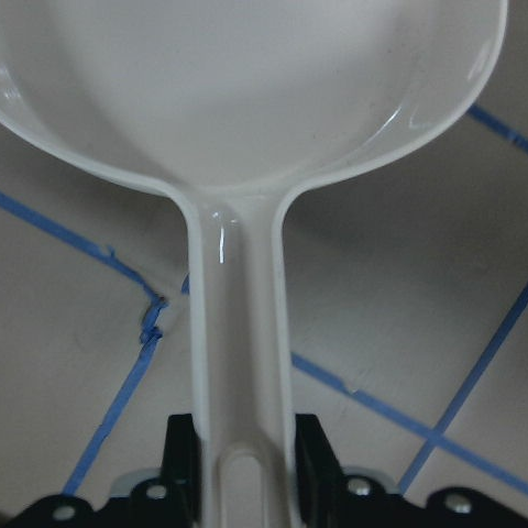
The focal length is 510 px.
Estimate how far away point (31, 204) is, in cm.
37.0
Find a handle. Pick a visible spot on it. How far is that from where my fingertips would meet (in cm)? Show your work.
Where the fingertips would meet: pixel (241, 448), depth ≈ 16.0 cm
Handle: pixel (244, 417), depth ≈ 15.1 cm
Ahead = object depth - fingertip depth = 15.1 - 16.0 = -0.9 cm
Right of the fingertips ≈ 0.0 cm
Down from the fingertips ≈ -1.3 cm
Total distance = √(ahead² + right² + down²) = √((-0.9)² + 0.0² + (-1.3)²) = 1.6 cm
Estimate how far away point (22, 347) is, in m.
0.382
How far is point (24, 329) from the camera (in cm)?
38.0
